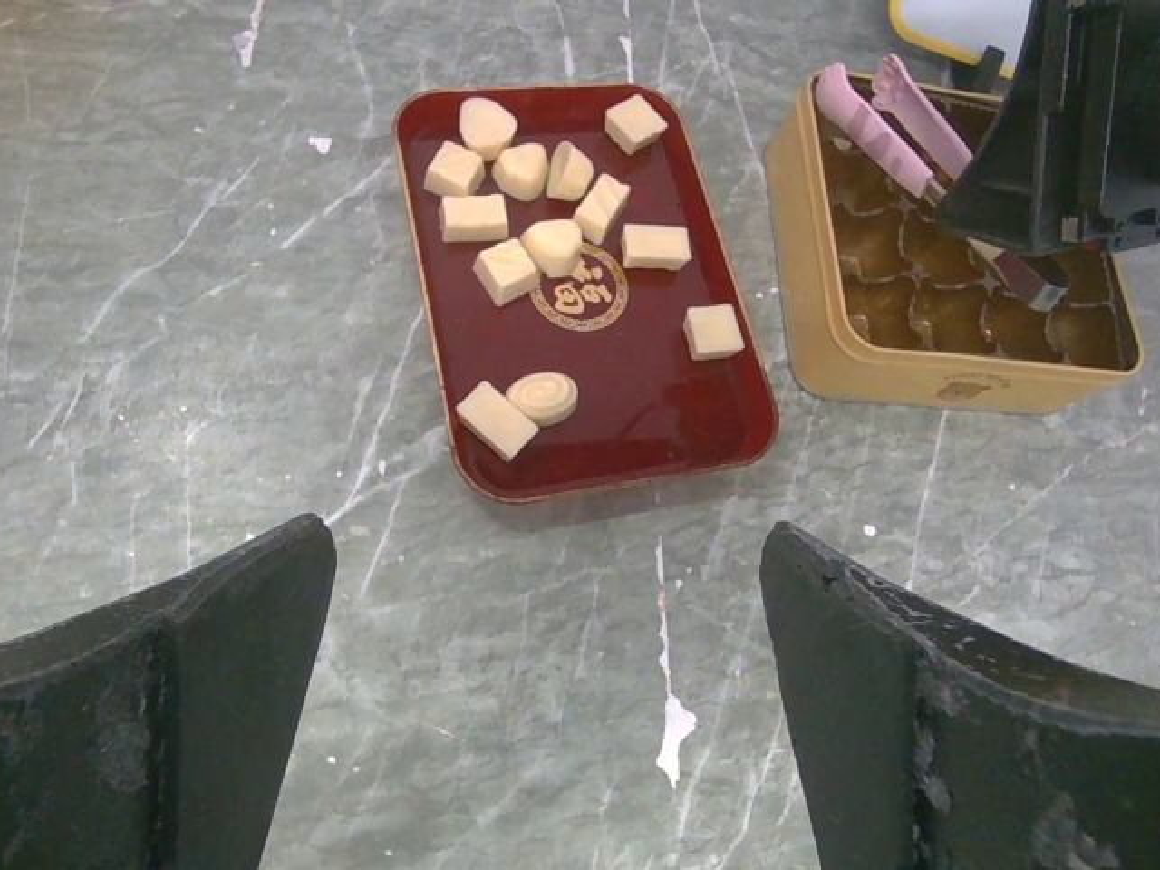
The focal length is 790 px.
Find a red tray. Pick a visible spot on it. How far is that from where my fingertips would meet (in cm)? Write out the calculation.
Where the fingertips would meet: at (543, 532), depth ≈ 14.9 cm
Red tray: at (676, 417), depth ≈ 41.2 cm
Forward = object depth - fingertip depth = 41.2 - 14.9 = 26.3 cm
Right of the fingertips ≈ 5.9 cm
Down from the fingertips ≈ -2.9 cm
Total distance = √(forward² + right² + down²) = √(26.3² + 5.9² + (-2.9)²) = 27.1 cm
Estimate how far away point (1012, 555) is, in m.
0.427
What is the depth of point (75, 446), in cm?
34.9
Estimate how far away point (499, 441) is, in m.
0.371
